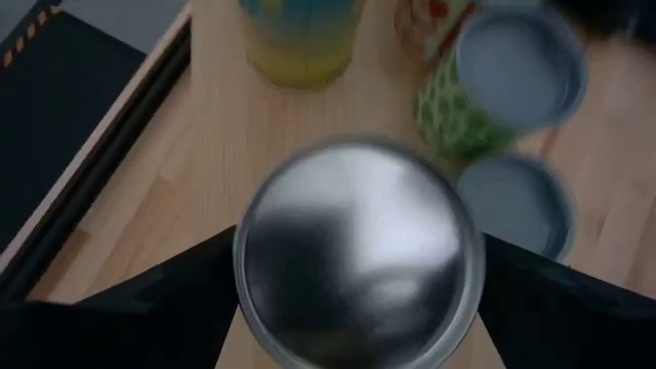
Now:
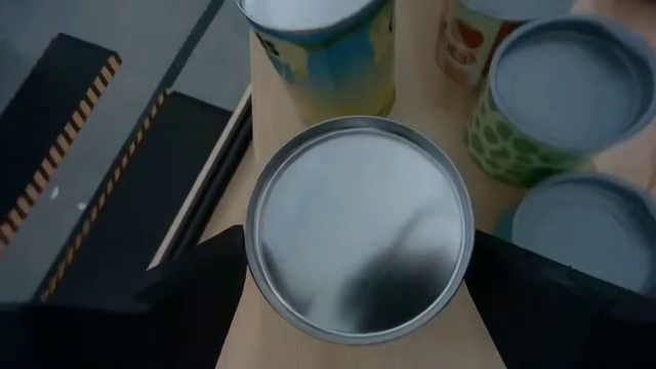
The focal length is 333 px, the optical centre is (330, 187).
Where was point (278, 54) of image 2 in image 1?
out of view
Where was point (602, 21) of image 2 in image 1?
[550, 22]
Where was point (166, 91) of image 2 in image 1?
[50, 9]
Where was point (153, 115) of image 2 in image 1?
[29, 36]
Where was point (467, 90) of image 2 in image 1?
[420, 63]
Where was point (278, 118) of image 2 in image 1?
[222, 57]
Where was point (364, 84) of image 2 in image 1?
[332, 33]
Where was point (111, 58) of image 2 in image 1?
out of view
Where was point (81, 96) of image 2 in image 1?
out of view
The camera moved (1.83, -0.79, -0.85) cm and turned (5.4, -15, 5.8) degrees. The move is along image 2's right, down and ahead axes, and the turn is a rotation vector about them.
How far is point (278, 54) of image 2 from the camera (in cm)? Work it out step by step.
Match in image 1: out of view, so can't triangulate
Estimated depth ≈ 14.1 cm
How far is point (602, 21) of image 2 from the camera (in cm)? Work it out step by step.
Match in image 1: (550, 22)
Lens distortion: small
Without the rotation = (550, 22) rotated by (-5.4, 15, -5.8) degrees = (666, -4)
Shift in x = 666 - 602 = 64 px
Pixels from centre = 666 - 330 = 336 px
Depth = (focal length × move right - pixels from centre × move ahead) / shift = (333 × 1.83 - 336 × (-0.85)) / 64 = (609.39 - (-285.6)) / 64 = 894.99 / 64 = 14.0 cm
